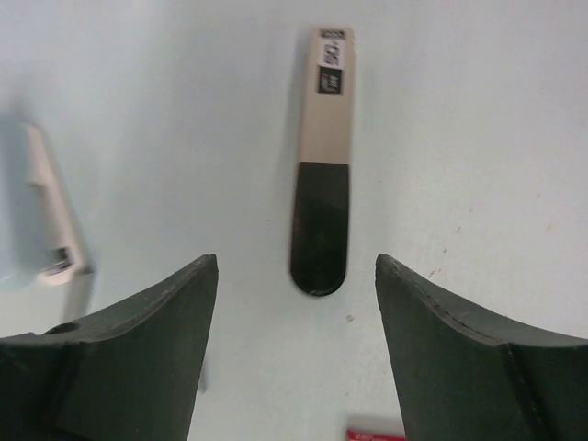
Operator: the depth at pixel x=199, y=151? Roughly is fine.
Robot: 23 cm
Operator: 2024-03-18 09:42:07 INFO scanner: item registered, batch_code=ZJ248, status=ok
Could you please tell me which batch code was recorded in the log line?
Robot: ZJ248
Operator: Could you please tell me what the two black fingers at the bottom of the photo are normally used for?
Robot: They are normally used for gripping and picking up objects.
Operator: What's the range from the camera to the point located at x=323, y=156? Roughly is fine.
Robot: 17 cm
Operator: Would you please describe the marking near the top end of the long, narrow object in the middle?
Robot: It has a small white patch with dark markings and a black patch just below it.
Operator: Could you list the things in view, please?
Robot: Two black gripper fingers, a long narrow object, a pale blue object, a partly visible red object and a pale surface.
